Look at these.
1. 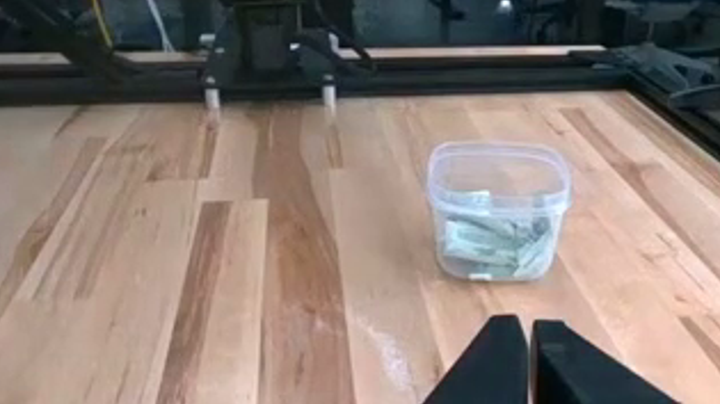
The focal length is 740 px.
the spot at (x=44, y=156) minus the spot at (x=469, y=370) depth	52.3 centimetres
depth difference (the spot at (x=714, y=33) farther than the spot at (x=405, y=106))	228.6 centimetres
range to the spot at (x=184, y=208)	52.1 centimetres
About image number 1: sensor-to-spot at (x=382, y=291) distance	42.0 centimetres
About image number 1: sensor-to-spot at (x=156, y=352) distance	37.7 centimetres
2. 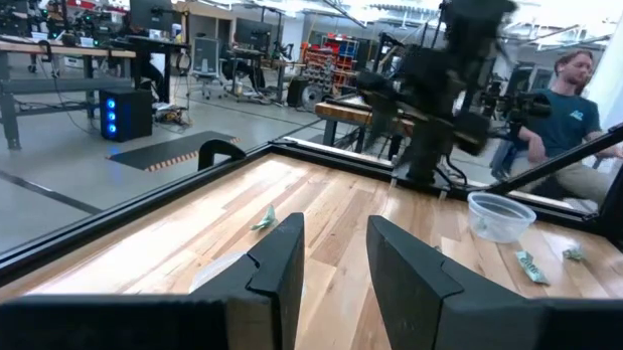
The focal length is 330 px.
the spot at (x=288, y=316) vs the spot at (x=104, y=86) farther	the spot at (x=104, y=86)
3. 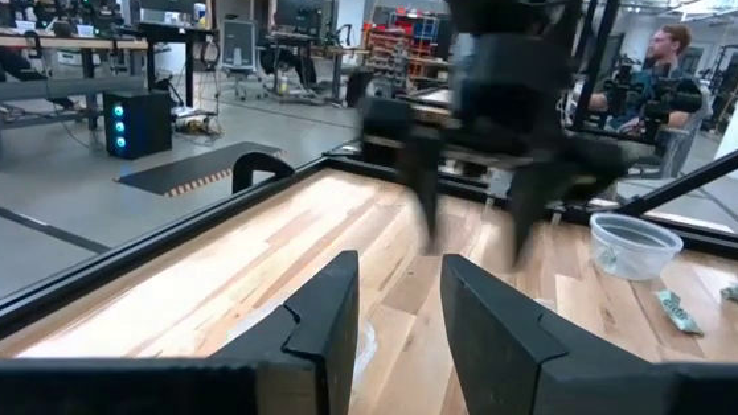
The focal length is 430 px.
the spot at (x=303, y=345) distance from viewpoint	6.3 centimetres
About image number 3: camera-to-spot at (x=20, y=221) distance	208.5 centimetres
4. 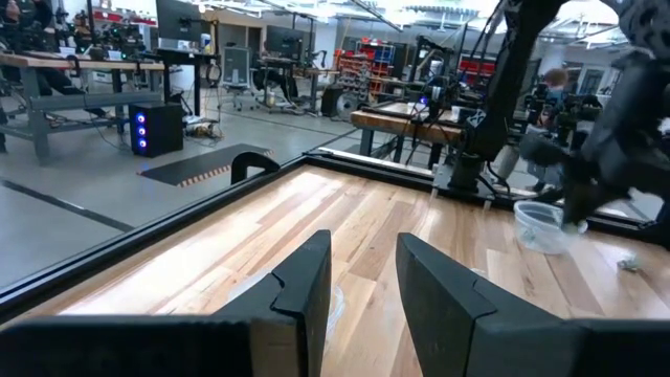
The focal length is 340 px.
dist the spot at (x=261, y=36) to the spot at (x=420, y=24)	221.5 centimetres
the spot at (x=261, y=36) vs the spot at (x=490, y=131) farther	the spot at (x=261, y=36)
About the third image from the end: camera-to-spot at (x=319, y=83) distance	434.0 centimetres
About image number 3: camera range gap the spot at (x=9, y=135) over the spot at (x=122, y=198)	84.4 centimetres
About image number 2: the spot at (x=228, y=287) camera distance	6.2 centimetres
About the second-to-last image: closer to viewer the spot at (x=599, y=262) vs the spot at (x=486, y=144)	the spot at (x=486, y=144)
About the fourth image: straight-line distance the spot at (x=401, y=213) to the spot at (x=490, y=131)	23.8 centimetres
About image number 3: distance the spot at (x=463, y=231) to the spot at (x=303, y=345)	57.8 centimetres
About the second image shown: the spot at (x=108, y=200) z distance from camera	199.4 centimetres
